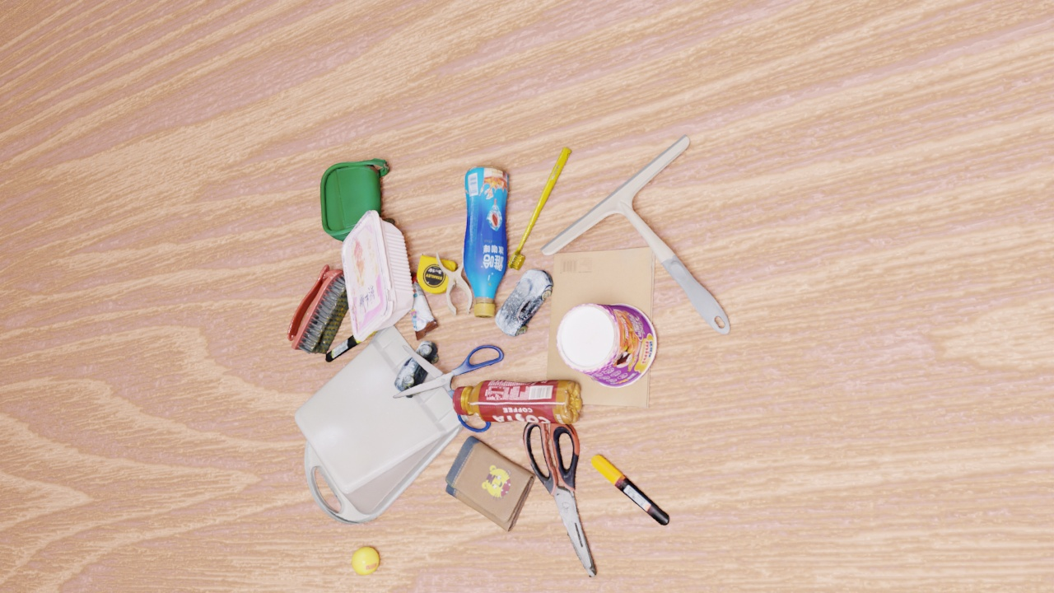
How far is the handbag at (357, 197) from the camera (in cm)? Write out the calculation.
Opposite edges: (343, 162), (343, 240)
True span parallel to the image plane ≈ 12.8 cm
Span in the image = 240 - 162 = 78 px
Focal length ≈ 760 px
Depth = focal length × true span / span in the image = 760 × 12.8 / 78 = 124.7 cm
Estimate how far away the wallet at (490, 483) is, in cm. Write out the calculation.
Opposite edges: (454, 461), (523, 504)
True span parallel to the image plane ≈ 11.4 cm
Span in the image = √((523 - 454)² + (504 - 461)²) = 81 px
Depth = focal length × true span / span in the image = 760 × 11.4 / 81 = 107.0 cm
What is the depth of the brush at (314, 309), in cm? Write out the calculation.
Opposite edges: (341, 270), (301, 350)
True span parallel to the image plane ≈ 14.7 cm
Span in the image = √((341 - 301)² + (350 - 270)²) = 89 px
Depth = focal length × true span / span in the image = 760 × 14.7 / 89 = 125.5 cm
